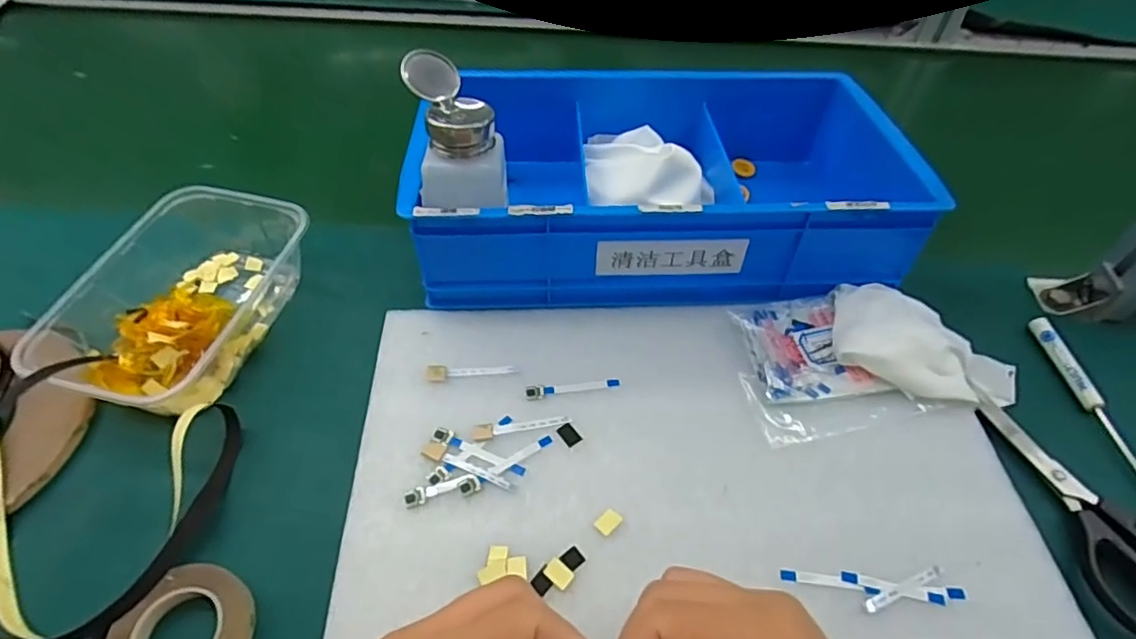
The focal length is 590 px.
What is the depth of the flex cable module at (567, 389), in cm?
37.5
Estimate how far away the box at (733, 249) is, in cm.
46.0
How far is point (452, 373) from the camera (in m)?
0.380
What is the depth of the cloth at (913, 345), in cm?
38.5
